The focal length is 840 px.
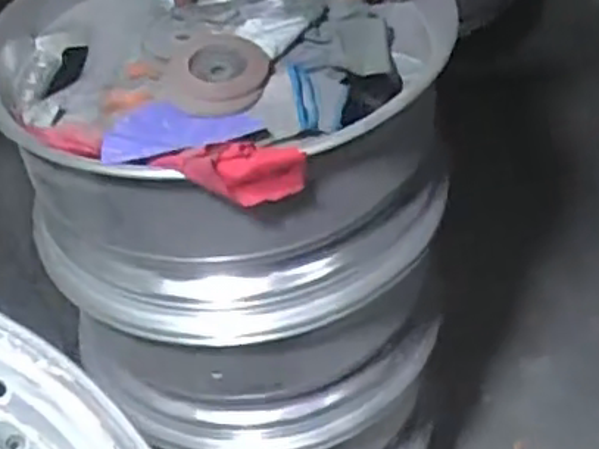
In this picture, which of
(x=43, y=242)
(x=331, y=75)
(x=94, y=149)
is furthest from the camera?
(x=43, y=242)

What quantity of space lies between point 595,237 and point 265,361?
3.487ft

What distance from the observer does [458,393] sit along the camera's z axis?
4.660 ft

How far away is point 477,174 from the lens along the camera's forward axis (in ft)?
5.254

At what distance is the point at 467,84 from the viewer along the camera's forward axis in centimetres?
155.4

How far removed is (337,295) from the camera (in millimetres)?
848

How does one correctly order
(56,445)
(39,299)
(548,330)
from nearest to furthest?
(56,445), (39,299), (548,330)

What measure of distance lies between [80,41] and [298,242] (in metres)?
0.351

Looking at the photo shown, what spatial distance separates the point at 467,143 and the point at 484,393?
461 mm

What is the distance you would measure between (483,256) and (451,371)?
0.855 ft

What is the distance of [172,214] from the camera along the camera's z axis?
0.748 m

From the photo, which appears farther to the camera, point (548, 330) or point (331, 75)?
point (548, 330)

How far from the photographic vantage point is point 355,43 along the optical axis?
831 millimetres

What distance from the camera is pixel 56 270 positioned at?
0.911m

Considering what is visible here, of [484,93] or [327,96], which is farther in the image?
[484,93]

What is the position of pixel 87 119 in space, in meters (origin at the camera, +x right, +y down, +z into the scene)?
(-0.199, -0.098, 0.776)

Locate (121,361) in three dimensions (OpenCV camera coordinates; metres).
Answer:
(-0.211, 0.162, 0.988)

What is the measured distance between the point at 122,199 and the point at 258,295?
167 millimetres

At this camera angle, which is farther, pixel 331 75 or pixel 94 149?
pixel 331 75

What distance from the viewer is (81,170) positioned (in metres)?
0.721

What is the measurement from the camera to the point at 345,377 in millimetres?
972

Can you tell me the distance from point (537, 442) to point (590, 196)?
0.565 meters

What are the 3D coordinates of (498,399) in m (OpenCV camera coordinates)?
(0.333, 0.294, 1.422)
